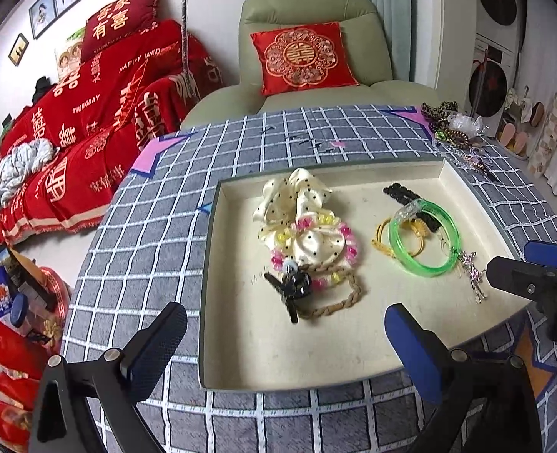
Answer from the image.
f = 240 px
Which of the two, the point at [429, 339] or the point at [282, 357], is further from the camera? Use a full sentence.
Between the point at [429, 339] and the point at [282, 357], the one lying at greater depth is the point at [282, 357].
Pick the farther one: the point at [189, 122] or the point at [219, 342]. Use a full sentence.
Comparing the point at [189, 122] with the point at [219, 342], the object at greater depth is the point at [189, 122].
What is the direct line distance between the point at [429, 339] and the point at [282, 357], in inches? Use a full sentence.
Taking depth into account, the point at [429, 339] and the point at [282, 357] are 4.6 inches apart.
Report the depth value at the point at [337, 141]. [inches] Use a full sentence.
From the lens, the point at [337, 141] is about 13.6 inches away.
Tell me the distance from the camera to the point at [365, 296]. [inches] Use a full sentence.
The z-distance from the camera to the point at [365, 296] is 7.1 inches.
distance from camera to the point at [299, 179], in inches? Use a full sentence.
The estimated depth of the point at [299, 179] from the camera is 8.8 inches.
